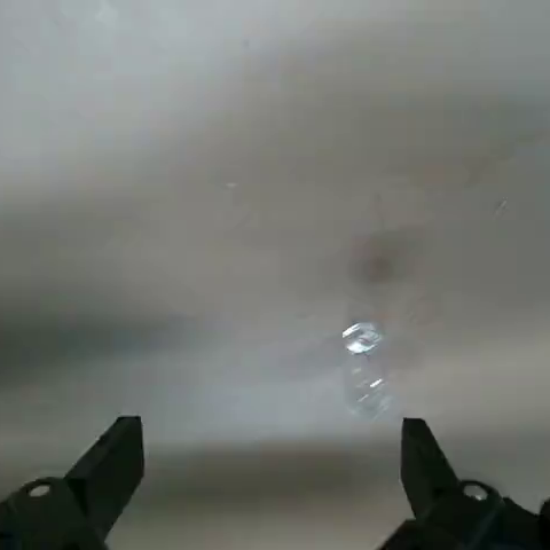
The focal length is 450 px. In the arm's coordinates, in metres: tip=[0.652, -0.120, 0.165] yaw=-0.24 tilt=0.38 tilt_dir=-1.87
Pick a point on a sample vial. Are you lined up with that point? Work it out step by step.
Sample vial: pixel (367, 367)
Spot straight below the gripper: (296, 235)
Offset right in the picture ~ 0.055 m
Offset up in the picture ~ -0.112 m
Picture right, in the arm's axes = (cos(yaw), sin(yaw)) = (cos(-0.24), sin(-0.24)) = (0.971, -0.238)
Picture up, in the arm's axes = (-sin(yaw), cos(yaw)) = (0.238, 0.971)
Move = offset right * picture right + offset up * picture up = 0.055 * (0.971, -0.238) + (-0.112) * (0.238, 0.971) = (0.027, -0.122) m
Goal = tip + move = (0.652, -0.120) + (0.027, -0.122) = (0.679, -0.242) m
Length of the move = sqrt(0.027**2 + (-0.122)**2) = 0.125 m
Lined up (within 0.02 m)? 0.125 >= 0.02, so no
